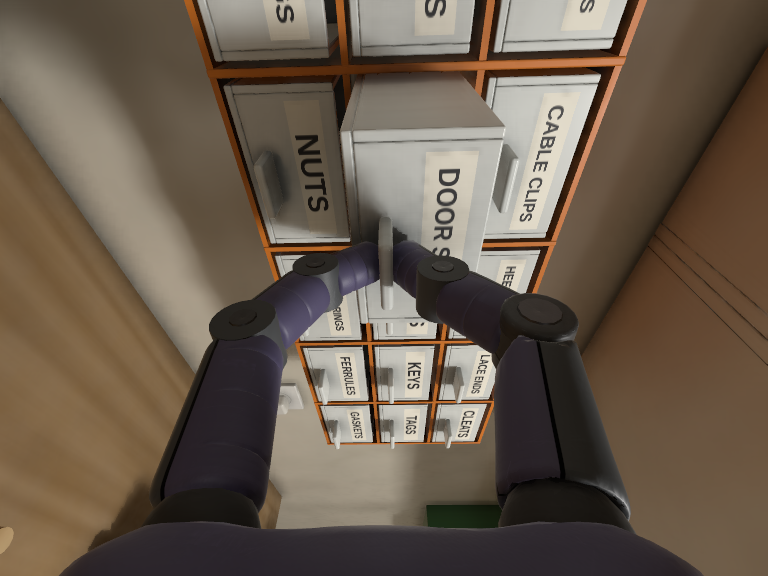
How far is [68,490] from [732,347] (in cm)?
67.8

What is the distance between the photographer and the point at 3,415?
0.301 m

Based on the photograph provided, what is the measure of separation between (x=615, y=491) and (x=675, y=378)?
0.433m

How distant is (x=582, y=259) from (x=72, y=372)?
608mm

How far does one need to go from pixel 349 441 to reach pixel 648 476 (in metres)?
0.372

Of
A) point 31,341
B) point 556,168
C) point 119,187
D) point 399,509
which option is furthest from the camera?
point 399,509

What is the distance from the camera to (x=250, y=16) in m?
0.150

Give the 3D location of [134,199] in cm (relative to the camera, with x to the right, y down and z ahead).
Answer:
(-27.6, -9.8, 37.3)

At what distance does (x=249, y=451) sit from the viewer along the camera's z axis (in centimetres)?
6.3

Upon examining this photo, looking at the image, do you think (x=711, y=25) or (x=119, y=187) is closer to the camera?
(x=711, y=25)

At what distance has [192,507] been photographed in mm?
52

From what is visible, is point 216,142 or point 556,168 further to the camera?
point 216,142

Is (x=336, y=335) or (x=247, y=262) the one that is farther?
(x=247, y=262)

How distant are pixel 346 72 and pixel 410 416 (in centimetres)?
34.7

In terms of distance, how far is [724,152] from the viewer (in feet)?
1.027

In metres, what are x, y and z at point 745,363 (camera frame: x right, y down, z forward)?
(0.320, 0.067, 0.298)

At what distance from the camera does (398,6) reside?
0.147 m

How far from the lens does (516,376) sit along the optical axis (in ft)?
0.241

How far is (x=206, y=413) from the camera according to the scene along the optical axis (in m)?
0.066

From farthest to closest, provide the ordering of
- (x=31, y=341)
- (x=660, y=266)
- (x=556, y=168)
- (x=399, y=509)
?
(x=399, y=509)
(x=660, y=266)
(x=31, y=341)
(x=556, y=168)

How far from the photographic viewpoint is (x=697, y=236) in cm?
34.2

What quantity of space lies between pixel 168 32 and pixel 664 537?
716 mm

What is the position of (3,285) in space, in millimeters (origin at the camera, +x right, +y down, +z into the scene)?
(-342, -2, 303)
